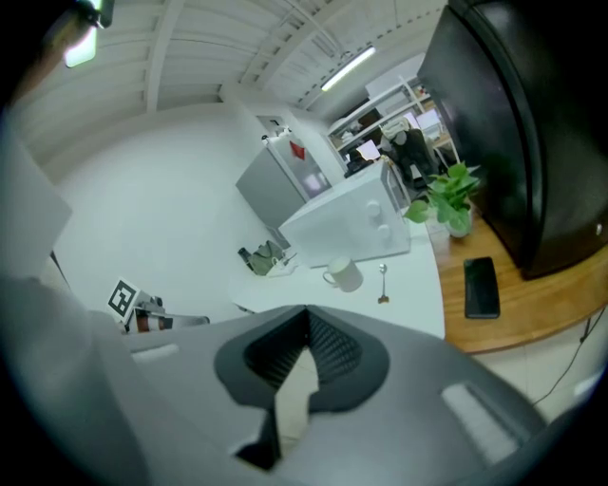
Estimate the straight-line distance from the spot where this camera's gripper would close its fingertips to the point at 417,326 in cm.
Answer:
28.5

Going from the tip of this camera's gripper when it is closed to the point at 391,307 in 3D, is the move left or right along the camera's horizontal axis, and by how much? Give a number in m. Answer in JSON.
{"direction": "right", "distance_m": 0.212}

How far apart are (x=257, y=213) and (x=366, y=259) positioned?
3.461 feet

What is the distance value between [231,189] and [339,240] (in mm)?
1162

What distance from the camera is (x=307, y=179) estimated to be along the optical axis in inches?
39.78

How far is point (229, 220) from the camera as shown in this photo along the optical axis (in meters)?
1.13

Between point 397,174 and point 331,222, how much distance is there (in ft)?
6.50

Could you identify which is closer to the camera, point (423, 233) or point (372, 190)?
point (372, 190)

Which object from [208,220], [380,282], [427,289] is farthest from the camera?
[208,220]

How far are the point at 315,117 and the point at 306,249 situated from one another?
4.00m

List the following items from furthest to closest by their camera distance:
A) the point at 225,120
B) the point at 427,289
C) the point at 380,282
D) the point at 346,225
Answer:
the point at 225,120
the point at 346,225
the point at 380,282
the point at 427,289

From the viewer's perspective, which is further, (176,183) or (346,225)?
(176,183)

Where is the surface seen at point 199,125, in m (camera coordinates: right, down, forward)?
(-1.104, -1.168, 1.060)

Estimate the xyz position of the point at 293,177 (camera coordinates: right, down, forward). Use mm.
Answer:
(-85, -402, 908)

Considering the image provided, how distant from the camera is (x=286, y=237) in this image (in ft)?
2.09

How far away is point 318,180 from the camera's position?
3.760ft

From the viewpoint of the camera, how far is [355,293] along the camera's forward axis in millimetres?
400

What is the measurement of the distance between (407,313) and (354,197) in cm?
31.4

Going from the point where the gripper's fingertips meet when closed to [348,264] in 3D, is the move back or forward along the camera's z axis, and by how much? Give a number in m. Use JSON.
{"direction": "forward", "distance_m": 0.288}

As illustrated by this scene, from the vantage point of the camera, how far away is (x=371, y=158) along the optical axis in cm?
223.3

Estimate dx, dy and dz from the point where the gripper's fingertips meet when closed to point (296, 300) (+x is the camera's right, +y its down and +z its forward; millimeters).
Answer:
(-29, 200, 441)

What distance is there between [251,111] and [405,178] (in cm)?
207.5

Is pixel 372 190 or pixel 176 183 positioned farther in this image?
pixel 176 183

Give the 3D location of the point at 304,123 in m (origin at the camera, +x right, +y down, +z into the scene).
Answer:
(-0.030, -2.408, 2.570)

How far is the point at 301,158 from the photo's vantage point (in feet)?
3.46

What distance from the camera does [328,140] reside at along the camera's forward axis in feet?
9.55

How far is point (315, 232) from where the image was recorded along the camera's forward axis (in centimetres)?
52.5
